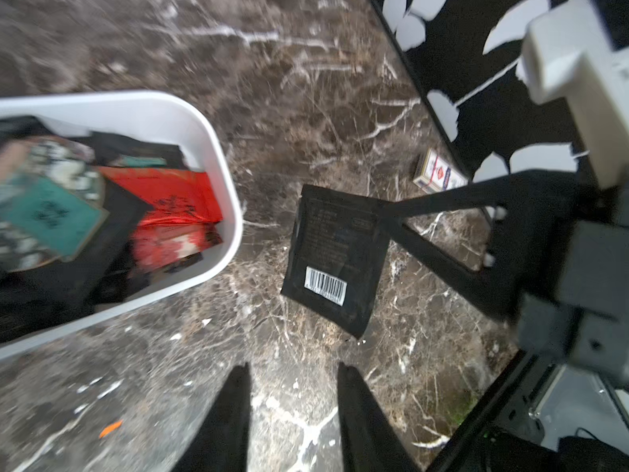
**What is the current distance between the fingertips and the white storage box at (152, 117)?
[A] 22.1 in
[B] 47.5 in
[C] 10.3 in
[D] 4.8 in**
C

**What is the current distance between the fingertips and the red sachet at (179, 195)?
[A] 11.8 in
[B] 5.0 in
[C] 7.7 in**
C

